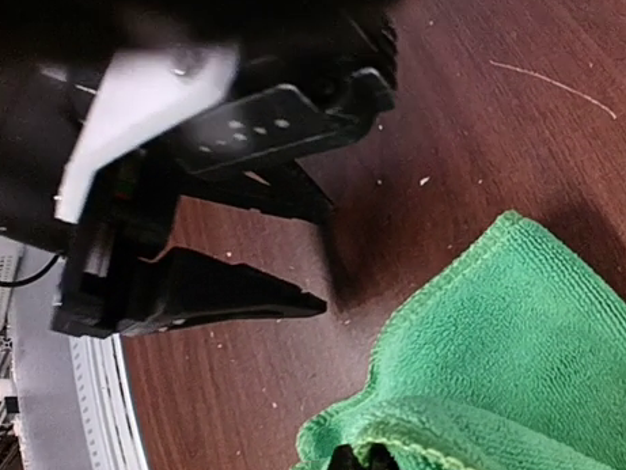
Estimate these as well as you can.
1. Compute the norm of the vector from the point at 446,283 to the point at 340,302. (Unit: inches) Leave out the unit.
3
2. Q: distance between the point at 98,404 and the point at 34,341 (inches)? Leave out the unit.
11
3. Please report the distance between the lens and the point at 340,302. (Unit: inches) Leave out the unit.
8
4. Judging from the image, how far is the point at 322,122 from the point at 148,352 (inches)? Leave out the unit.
11
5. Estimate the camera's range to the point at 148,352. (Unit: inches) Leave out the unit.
12
